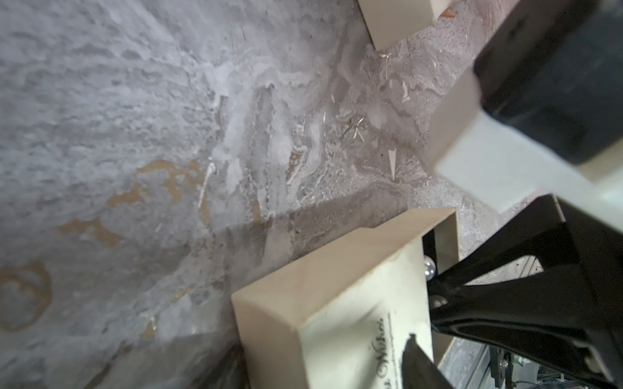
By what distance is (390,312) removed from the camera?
0.096 metres

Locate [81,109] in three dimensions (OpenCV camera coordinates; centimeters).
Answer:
(-5.8, -2.0, 7.0)

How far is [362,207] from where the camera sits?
147 mm

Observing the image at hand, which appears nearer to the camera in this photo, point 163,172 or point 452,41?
point 163,172

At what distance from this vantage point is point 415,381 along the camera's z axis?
0.249 feet

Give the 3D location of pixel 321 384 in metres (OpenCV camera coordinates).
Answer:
(0.003, 0.049, 0.071)

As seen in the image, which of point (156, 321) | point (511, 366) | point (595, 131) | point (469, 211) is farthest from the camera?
point (511, 366)

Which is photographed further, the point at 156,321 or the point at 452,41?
the point at 452,41

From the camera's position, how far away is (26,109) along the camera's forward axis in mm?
64

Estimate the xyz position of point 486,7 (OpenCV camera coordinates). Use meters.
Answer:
(0.212, -0.212, 0.318)

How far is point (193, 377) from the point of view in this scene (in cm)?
8.6

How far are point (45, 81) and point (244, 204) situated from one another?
0.190 feet

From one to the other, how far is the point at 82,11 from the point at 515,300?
0.559ft

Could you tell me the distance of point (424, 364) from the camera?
7.6cm

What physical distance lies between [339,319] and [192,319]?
4.7 cm

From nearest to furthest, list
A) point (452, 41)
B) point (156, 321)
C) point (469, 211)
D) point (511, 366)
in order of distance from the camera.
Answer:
point (156, 321) → point (452, 41) → point (469, 211) → point (511, 366)

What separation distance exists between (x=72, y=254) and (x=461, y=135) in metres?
0.103

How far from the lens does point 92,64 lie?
7.2 centimetres

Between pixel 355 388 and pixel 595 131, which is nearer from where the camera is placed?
pixel 595 131

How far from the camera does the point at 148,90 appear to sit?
0.080m

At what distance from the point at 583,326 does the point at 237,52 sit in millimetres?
150

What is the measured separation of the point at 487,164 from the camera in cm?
6.8

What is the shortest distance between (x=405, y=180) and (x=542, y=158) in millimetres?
117
